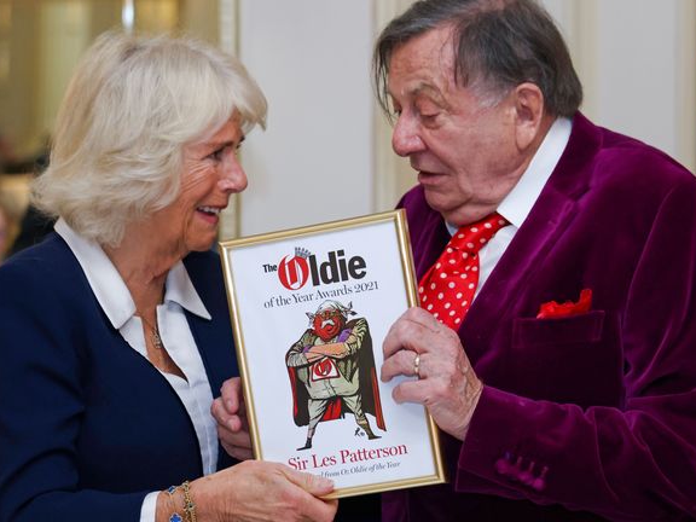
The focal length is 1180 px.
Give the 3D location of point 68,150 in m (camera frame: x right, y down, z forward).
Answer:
(-0.53, -0.21, 2.20)

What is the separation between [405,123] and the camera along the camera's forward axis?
217cm

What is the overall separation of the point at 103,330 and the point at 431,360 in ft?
2.03

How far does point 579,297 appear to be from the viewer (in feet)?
6.73

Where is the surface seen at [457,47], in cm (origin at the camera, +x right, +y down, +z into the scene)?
(20, -38, 212)

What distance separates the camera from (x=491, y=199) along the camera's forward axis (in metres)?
2.18

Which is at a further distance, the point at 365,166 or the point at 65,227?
the point at 365,166

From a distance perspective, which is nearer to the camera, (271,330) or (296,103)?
(271,330)

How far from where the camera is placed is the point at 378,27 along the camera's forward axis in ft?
11.0

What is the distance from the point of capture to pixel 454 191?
2186mm

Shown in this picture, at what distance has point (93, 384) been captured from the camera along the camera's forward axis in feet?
6.88

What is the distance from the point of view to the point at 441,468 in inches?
76.9

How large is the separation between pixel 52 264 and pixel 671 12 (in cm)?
196

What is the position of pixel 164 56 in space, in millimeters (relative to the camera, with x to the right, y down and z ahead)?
(-342, -382, 2192)

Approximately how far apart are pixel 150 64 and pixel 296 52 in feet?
4.18

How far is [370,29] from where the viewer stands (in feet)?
11.1

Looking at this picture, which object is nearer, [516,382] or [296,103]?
[516,382]

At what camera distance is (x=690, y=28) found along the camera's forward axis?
3268 mm

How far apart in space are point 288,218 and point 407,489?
135cm

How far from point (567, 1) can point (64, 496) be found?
2061mm

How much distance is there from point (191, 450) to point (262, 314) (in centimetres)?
35
